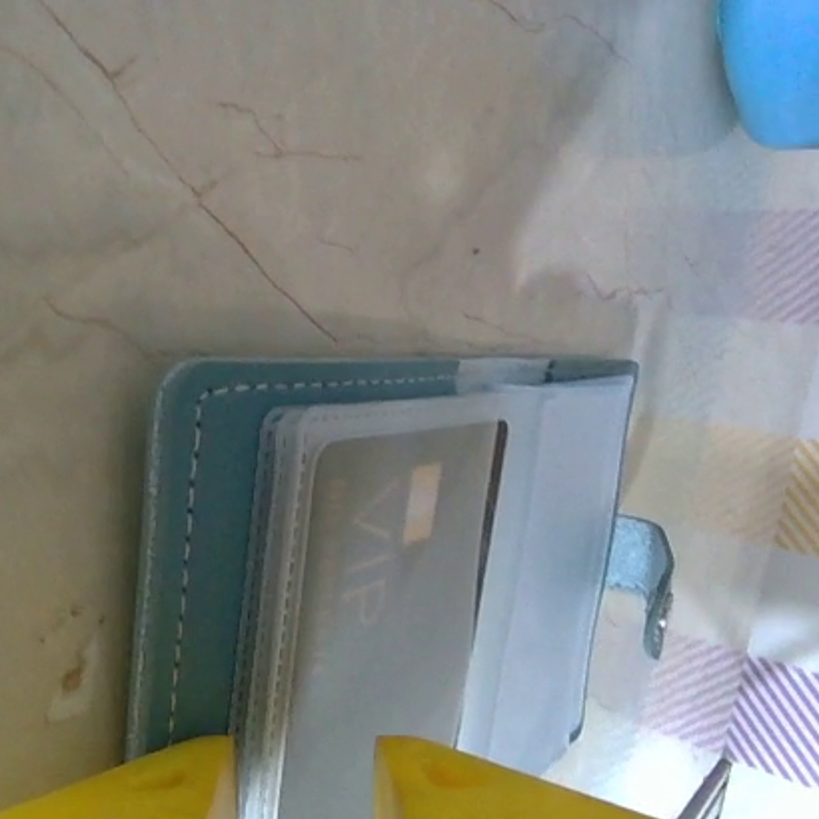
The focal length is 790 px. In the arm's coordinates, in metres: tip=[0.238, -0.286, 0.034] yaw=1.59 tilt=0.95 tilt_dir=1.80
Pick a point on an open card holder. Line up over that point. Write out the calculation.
Open card holder: at (190, 560)
Where the gripper would land: (275, 765)
Offset right in the image ≈ -0.007 m
Offset up in the image ≈ 0.028 m
Image right, in the arm's axes = (cos(yaw), sin(yaw)) = (cos(1.59), sin(1.59)) = (-0.019, 1.000)
Image up, in the arm's axes = (-sin(yaw), cos(yaw)) = (-1.000, -0.019)
Move = offset right × image right + offset up × image up = -0.007 × (-0.019, 1.000) + 0.028 × (-1.000, -0.019) = (-0.028, -0.008) m
New position = tip + move = (0.238, -0.286) + (-0.028, -0.008) = (0.210, -0.294) m
Length of the move = √((-0.028)² + (-0.008)²) = 0.029 m
Already lined up (within 0.02 m)? 0.029 ≥ 0.02, so no
